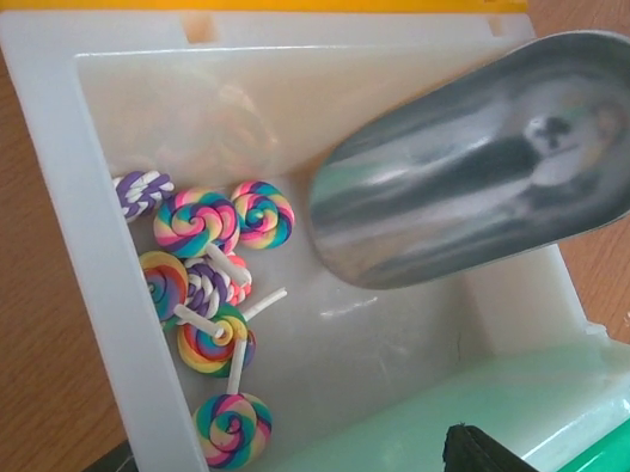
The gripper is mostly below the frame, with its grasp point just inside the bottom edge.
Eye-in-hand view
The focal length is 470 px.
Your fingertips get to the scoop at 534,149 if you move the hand 2.6 in to the right, 2.0 in up and 2.8 in forward.
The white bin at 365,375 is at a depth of 7.1 in.
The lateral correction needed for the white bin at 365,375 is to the right.
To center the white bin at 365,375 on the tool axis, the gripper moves 0.8 in to the right and 1.4 in down.
